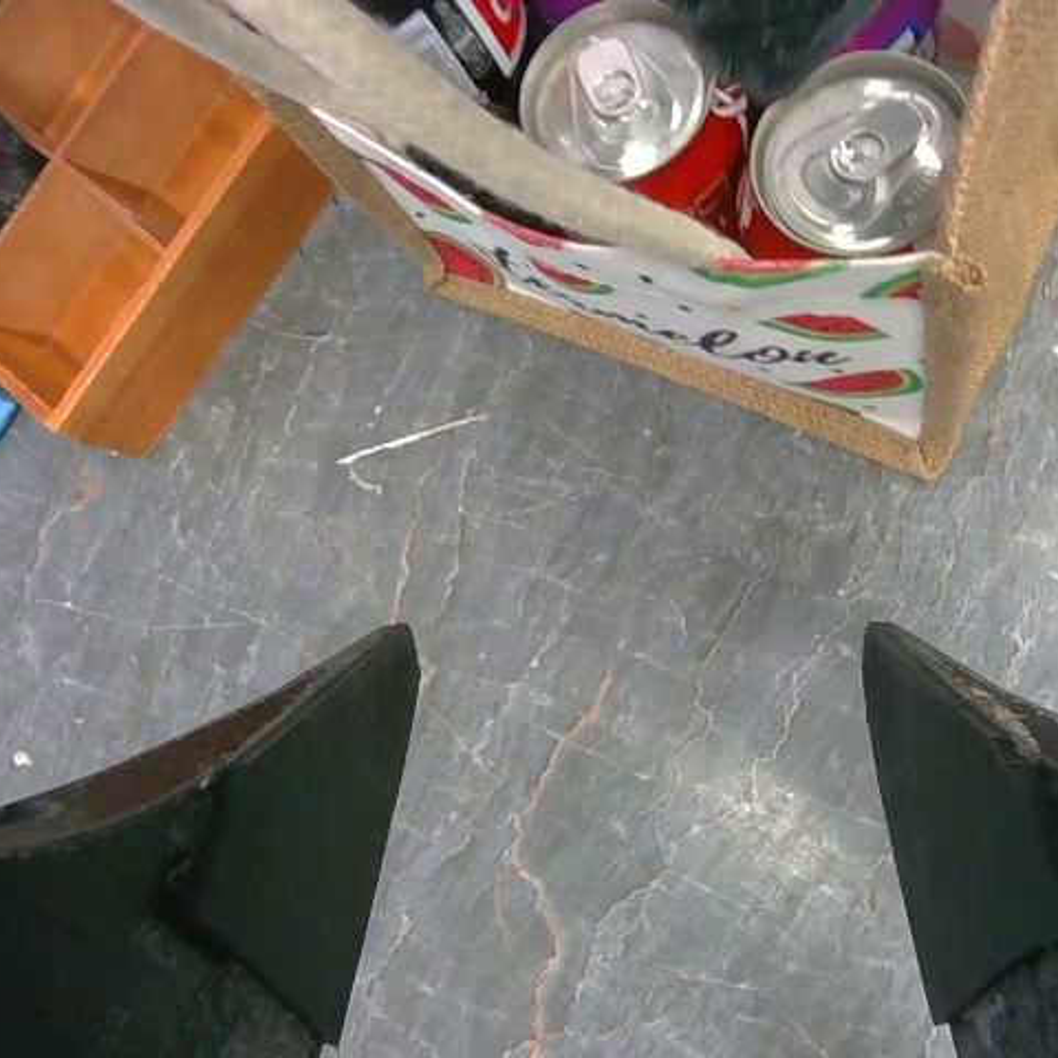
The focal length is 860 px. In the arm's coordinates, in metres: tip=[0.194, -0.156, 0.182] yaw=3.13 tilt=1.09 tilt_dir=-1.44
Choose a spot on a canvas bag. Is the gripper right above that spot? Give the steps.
Canvas bag: pixel (342, 54)
Spot straight below the gripper: (762, 667)
Offset right in the picture ≈ -0.019 m
Offset up in the picture ≈ 0.067 m
Picture right, in the arm's axes = (cos(yaw), sin(yaw)) = (cos(3.13), sin(3.13)) = (-1.000, 0.012)
Picture up, in the arm's axes = (-sin(yaw), cos(yaw)) = (-0.012, -1.000)
Move = offset right × picture right + offset up × picture up = -0.019 × (-1.000, 0.012) + 0.067 × (-0.012, -1.000) = (0.018, -0.067) m
New position = tip + move = (0.194, -0.156) + (0.018, -0.067) = (0.212, -0.223) m
Distance to move = √(0.018² + (-0.067)²) = 0.069 m
Lined up (within 0.02 m)? 0.069 ≥ 0.02, so no
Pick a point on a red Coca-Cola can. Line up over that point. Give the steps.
Red Coca-Cola can: pixel (622, 100)
Spot straight below the gripper: (762, 667)
Offset right in the picture ≈ -0.017 m
Offset up in the picture ≈ 0.143 m
Picture right, in the arm's axes = (cos(yaw), sin(yaw)) = (cos(3.13), sin(3.13)) = (-1.000, 0.012)
Picture up, in the arm's axes = (-sin(yaw), cos(yaw)) = (-0.012, -1.000)
Move = offset right × picture right + offset up × picture up = -0.017 × (-1.000, 0.012) + 0.143 × (-0.012, -1.000) = (0.015, -0.143) m
New position = tip + move = (0.194, -0.156) + (0.015, -0.143) = (0.209, -0.299) m
Distance to move = √(0.015² + (-0.143)²) = 0.144 m
Already lined up (within 0.02 m)? 0.144 ≥ 0.02, so no
